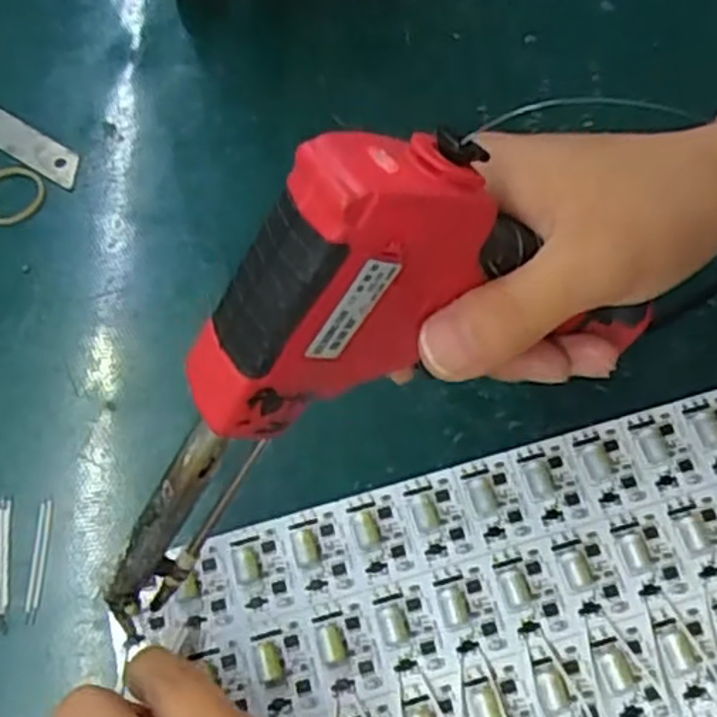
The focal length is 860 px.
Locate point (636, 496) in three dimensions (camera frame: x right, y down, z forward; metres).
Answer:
(0.104, 0.051, 0.321)

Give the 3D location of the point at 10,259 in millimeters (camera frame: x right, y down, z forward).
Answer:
(-153, -44, 375)

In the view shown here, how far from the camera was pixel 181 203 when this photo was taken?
0.384 m

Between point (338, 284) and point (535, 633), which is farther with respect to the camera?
point (535, 633)

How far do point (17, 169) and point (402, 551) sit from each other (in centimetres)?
24.7

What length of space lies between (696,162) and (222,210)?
8.09 inches

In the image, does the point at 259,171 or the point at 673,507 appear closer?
the point at 673,507

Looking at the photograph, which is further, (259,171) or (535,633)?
(259,171)

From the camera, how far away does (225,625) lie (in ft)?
1.007

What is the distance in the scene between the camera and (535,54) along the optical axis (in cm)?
41.7

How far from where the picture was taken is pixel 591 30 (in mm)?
420

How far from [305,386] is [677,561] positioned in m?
0.165

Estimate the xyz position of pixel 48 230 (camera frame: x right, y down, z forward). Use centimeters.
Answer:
(-13.7, -5.7, 37.9)

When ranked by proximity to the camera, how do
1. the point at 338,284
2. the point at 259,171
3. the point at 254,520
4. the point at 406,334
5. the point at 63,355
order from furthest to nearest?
the point at 259,171
the point at 63,355
the point at 254,520
the point at 406,334
the point at 338,284

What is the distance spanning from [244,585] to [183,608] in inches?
0.90

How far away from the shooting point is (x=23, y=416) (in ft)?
1.127

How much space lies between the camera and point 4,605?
31.2cm

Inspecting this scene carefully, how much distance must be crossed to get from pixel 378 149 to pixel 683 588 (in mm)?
198

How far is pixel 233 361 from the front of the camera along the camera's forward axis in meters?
0.219

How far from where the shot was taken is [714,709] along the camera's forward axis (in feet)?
0.944

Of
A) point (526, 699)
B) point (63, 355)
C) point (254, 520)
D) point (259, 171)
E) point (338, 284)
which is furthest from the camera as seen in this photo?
point (259, 171)

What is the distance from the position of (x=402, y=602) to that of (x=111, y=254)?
0.635 ft

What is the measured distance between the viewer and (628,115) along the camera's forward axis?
41.1cm
